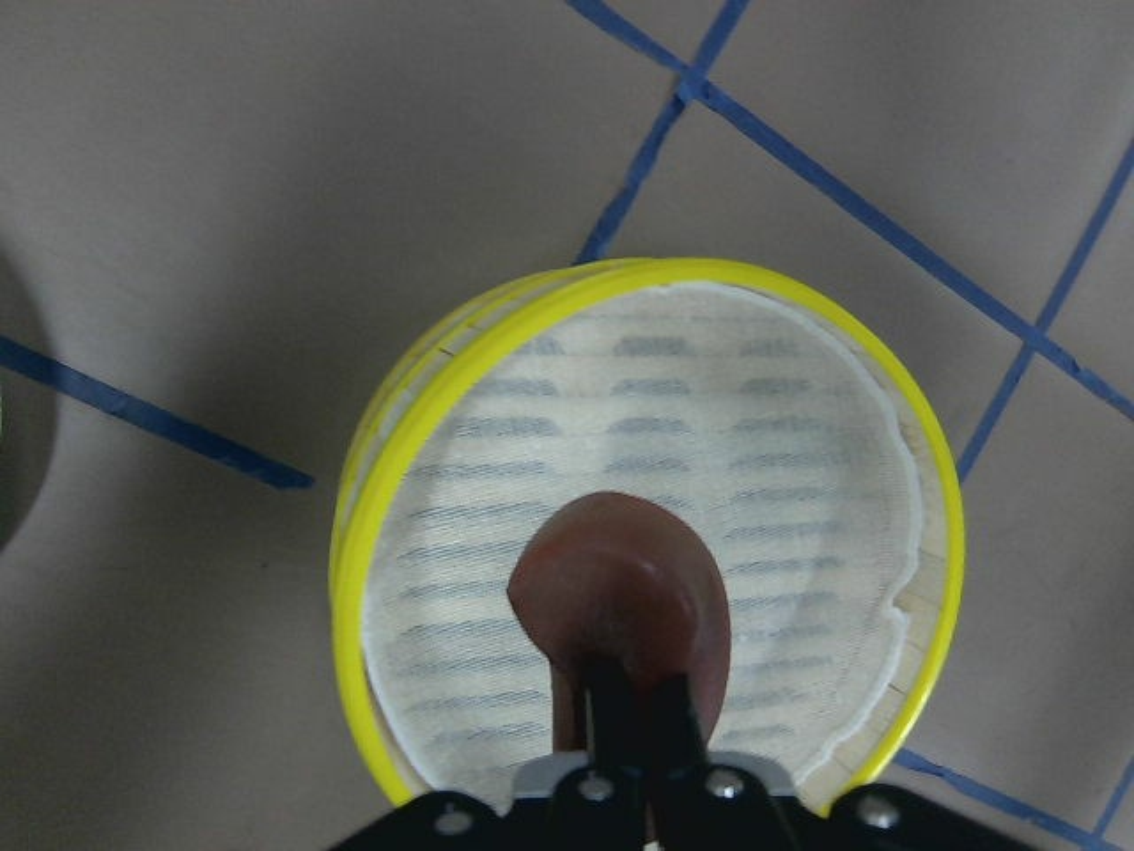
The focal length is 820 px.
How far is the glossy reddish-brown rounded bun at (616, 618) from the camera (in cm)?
17.3
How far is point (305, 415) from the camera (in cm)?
34.6
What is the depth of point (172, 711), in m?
0.35
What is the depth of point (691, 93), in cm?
37.2
